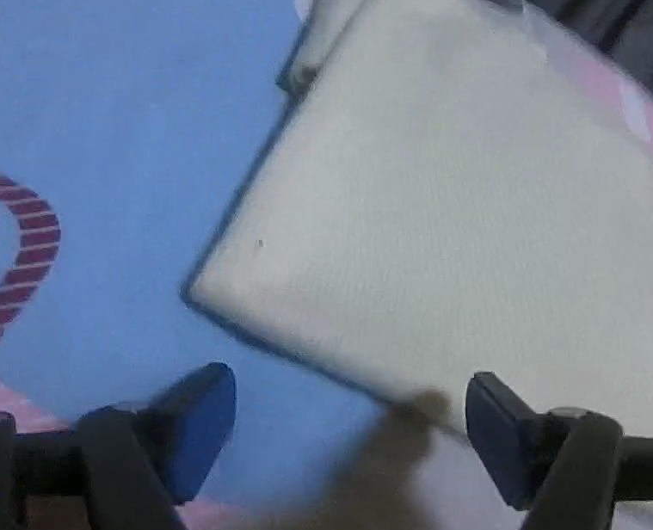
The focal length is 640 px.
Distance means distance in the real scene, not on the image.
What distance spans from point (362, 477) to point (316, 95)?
13.3cm

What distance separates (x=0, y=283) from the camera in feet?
0.457

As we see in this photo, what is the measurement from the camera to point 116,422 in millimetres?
101

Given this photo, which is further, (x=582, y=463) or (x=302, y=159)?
(x=302, y=159)

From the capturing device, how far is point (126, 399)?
138 mm

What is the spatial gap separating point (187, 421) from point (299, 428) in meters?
0.047

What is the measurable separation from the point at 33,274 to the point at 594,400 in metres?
0.174

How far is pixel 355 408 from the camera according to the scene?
0.163 meters

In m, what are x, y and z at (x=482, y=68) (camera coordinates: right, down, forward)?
(0.077, -0.097, 0.301)

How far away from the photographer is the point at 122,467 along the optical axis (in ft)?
0.281

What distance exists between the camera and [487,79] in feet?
0.975

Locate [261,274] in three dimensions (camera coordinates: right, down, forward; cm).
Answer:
(-1.7, 0.2, 17.0)

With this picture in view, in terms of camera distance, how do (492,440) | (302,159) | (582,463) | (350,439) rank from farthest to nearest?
(302,159) > (350,439) > (492,440) > (582,463)

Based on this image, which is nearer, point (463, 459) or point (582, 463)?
point (582, 463)

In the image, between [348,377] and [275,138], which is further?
[275,138]

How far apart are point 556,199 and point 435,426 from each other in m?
0.138

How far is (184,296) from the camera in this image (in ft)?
0.531

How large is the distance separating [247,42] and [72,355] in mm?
150

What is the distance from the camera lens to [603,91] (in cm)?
39.0

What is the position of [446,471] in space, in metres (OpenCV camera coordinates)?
(0.032, 0.055, 0.163)

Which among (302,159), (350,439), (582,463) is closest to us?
(582,463)

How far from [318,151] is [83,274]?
90 mm

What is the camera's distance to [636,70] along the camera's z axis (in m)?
1.128
